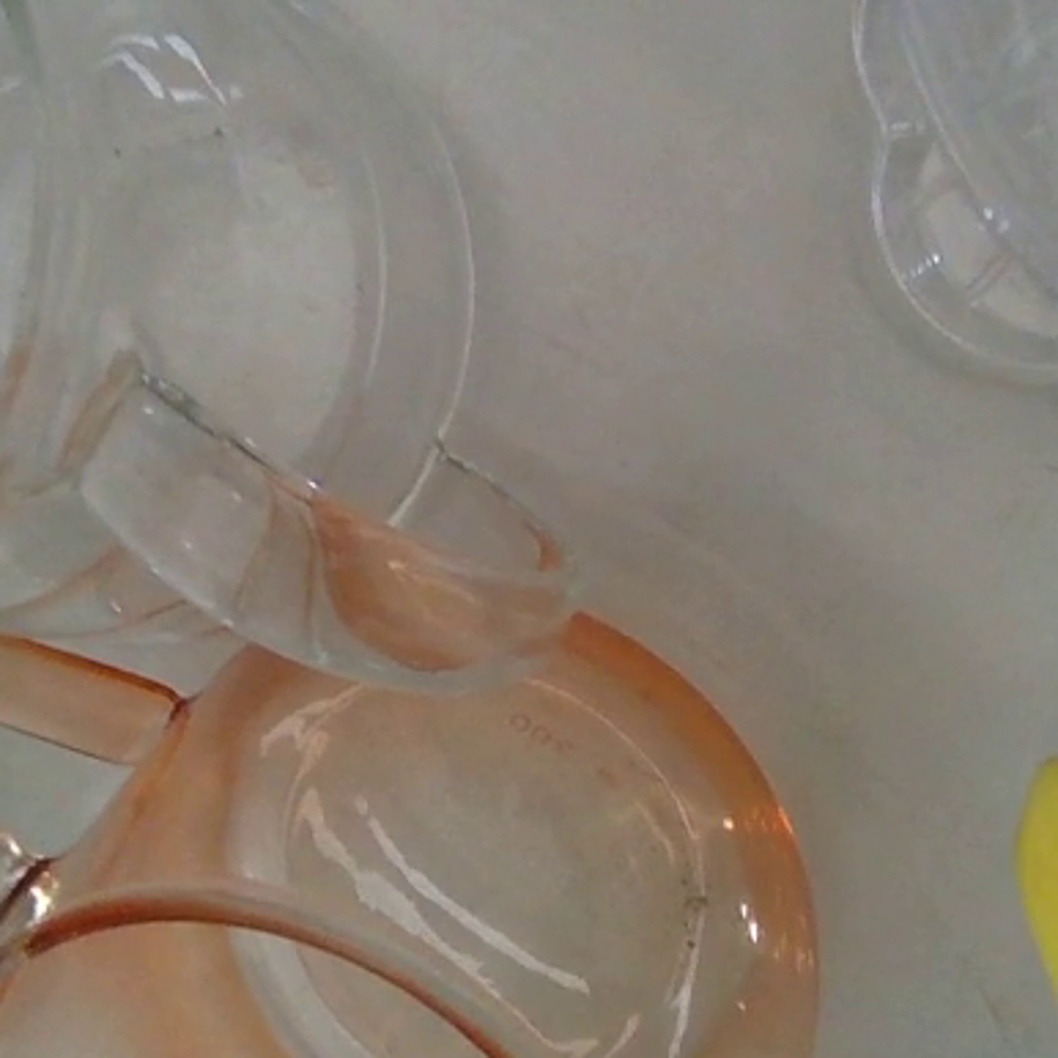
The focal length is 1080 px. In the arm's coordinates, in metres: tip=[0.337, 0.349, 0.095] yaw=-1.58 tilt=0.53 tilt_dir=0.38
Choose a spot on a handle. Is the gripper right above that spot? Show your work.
Handle: pixel (445, 593)
Going straight down, the gripper lands at: (587, 636)
Error right in the picture ~ -0.022 m
Error up in the picture ~ 0.007 m
Picture right, in the arm's axes = (cos(yaw), sin(yaw)) = (cos(-1.58), sin(-1.58)) = (-0.009, -1.000)
Picture up, in the arm's axes = (-sin(yaw), cos(yaw)) = (1.000, -0.009)
Move = error right * picture right + error up * picture up = -0.022 * (-0.009, -1.000) + 0.007 * (1.000, -0.009) = (0.007, 0.022) m
New position = tip + move = (0.337, 0.349) + (0.007, 0.022) = (0.344, 0.371) m
Length of the move = sqrt(0.007**2 + 0.022**2) = 0.023 m
Lined up (within 0.02 m)? 0.023 >= 0.02, so no
